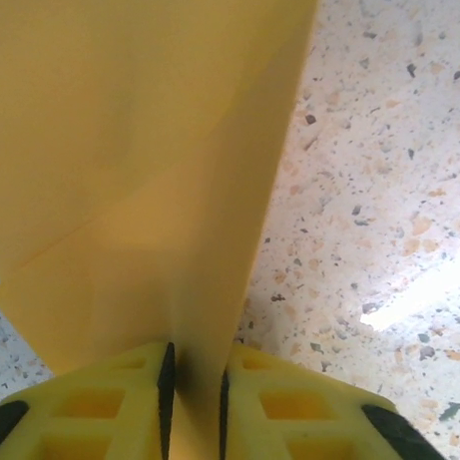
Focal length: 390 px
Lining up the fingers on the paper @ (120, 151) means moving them 17 millimetres left and 46 millimetres up.
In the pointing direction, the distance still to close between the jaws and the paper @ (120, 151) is 20 millimetres.
